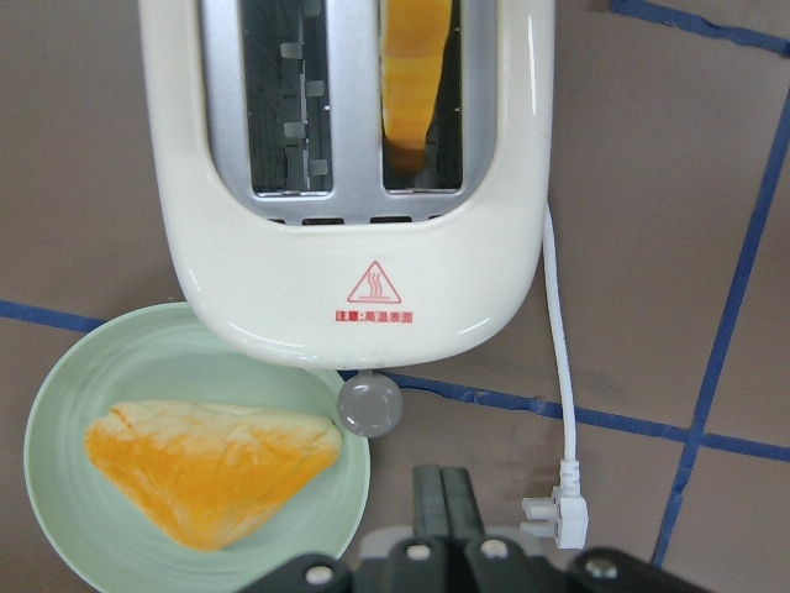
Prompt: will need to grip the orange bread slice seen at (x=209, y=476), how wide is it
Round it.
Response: 3 in

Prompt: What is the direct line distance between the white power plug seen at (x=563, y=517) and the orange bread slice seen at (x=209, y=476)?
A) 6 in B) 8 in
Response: B

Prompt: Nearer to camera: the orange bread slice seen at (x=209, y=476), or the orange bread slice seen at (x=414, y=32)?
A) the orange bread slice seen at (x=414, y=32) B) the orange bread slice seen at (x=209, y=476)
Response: A

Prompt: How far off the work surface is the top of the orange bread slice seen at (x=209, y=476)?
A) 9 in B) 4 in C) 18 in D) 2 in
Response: D

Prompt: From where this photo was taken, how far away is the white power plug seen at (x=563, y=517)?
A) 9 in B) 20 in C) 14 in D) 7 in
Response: C

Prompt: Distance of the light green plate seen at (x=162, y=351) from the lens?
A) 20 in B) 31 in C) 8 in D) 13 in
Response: D

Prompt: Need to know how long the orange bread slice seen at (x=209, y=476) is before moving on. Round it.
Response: 5 in

